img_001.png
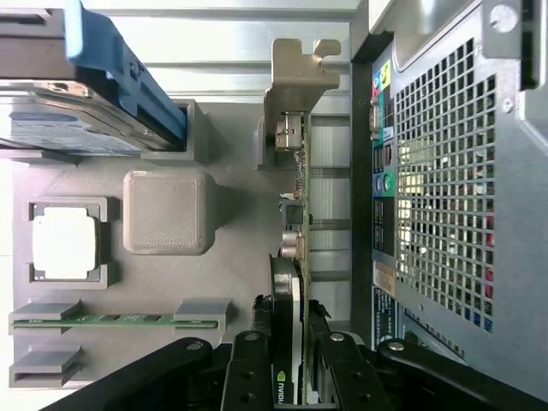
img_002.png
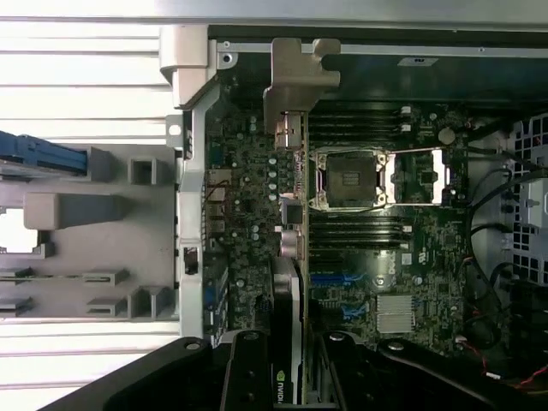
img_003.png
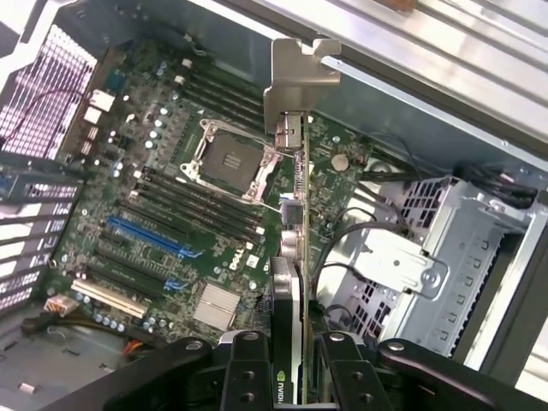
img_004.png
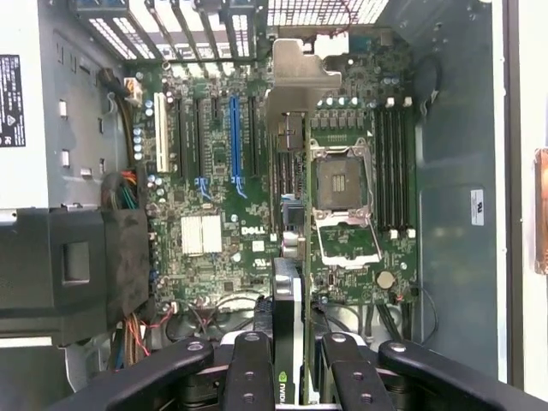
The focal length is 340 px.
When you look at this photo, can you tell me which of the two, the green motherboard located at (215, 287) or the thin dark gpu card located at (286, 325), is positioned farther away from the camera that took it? The green motherboard is farther.
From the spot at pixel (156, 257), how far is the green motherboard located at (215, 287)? Roughly 75 millimetres.
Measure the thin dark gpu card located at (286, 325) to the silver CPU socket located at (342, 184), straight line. About 276 millimetres apart.
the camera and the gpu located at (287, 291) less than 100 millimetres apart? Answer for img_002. no
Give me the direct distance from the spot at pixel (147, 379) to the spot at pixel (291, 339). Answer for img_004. Somewhere around 63 millimetres.
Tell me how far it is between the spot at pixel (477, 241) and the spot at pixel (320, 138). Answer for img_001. The distance is about 152 millimetres.
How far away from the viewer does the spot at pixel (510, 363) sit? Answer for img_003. Maybe 251 millimetres.
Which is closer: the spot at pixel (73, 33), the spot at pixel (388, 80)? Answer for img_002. The spot at pixel (388, 80) is closer to the camera.
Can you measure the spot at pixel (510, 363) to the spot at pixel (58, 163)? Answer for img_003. It comes to 448 millimetres.
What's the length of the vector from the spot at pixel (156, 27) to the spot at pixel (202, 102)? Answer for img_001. Roughly 67 millimetres.
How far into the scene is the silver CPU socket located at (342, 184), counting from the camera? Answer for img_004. It's about 387 millimetres away.
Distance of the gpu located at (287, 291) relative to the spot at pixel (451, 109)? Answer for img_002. 366 millimetres or so.
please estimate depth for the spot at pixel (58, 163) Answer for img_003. Approximately 351 millimetres.
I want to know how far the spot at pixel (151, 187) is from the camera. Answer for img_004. It's roughly 376 millimetres from the lens.
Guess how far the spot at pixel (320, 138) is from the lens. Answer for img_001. 256 millimetres from the camera.
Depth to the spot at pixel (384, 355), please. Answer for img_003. It's roughly 95 millimetres from the lens.
